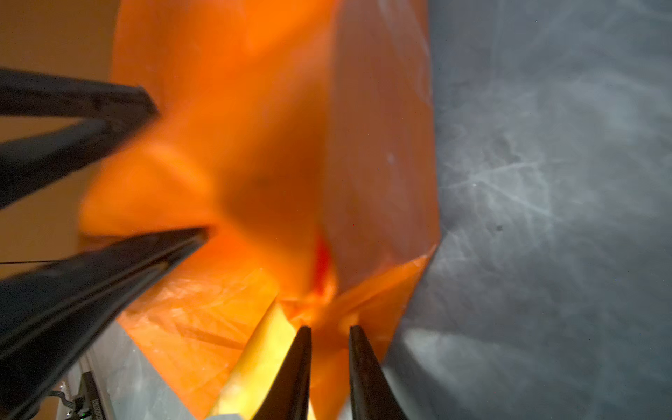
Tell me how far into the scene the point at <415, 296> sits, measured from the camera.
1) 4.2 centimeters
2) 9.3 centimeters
2)

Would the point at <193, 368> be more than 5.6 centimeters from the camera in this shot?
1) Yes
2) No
1)

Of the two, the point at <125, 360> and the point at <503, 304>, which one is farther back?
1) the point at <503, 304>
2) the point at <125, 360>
2)

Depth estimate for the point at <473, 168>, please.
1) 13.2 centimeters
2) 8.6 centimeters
2)

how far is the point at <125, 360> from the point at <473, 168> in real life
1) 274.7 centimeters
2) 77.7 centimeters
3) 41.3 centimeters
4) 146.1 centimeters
3)

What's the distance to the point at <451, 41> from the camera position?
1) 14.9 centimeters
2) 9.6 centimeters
2)

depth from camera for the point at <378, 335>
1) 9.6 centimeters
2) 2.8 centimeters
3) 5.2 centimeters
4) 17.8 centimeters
1)

